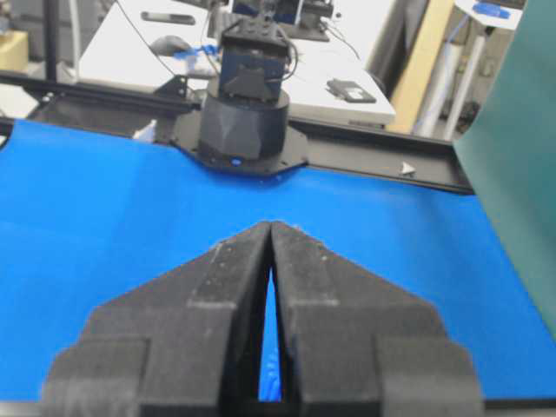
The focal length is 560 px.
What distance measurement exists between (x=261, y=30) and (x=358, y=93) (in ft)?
1.830

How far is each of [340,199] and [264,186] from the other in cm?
10.5

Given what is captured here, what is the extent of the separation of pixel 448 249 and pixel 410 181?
6.79 inches

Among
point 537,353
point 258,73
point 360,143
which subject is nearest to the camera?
point 537,353

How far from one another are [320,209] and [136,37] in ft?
2.476

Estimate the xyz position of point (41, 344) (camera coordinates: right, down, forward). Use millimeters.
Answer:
(-199, 109, 481)

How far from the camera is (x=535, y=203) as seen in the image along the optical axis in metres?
0.621

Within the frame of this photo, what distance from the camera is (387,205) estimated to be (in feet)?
2.561

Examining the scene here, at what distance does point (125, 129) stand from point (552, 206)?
1.990 ft

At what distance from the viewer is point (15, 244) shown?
1.916ft

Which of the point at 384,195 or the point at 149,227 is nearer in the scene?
the point at 149,227

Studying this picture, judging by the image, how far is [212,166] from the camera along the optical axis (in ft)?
2.473

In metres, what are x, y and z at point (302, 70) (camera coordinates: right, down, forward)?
(0.064, -0.333, 1.288)

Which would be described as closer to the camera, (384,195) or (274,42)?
(274,42)

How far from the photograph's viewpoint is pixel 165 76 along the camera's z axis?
109.5 cm

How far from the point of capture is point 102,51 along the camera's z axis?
3.797 feet

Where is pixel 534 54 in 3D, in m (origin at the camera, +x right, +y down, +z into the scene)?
(0.288, -0.180, 0.625)

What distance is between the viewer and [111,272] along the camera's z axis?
57.4 centimetres

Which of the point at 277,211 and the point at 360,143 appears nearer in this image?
the point at 277,211

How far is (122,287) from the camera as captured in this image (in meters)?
0.558

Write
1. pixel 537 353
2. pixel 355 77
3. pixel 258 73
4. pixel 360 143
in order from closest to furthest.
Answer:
1. pixel 537 353
2. pixel 258 73
3. pixel 360 143
4. pixel 355 77

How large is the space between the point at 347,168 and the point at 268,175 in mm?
158

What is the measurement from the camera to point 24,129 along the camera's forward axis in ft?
2.628
